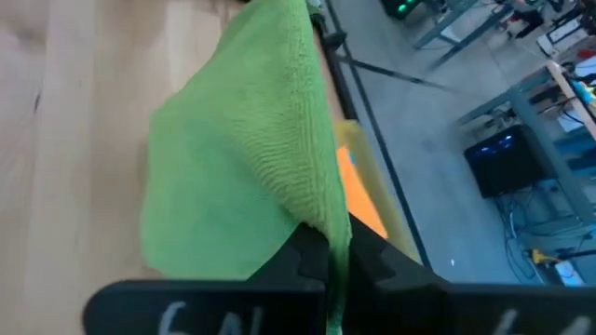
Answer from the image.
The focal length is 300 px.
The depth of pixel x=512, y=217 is 9 ft.
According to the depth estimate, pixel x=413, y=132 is 8 ft from the camera.
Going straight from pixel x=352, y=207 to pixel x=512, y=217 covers 11 ft.
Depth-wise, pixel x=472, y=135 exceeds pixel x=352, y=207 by 9 ft.
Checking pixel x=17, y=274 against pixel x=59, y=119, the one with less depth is pixel x=17, y=274.
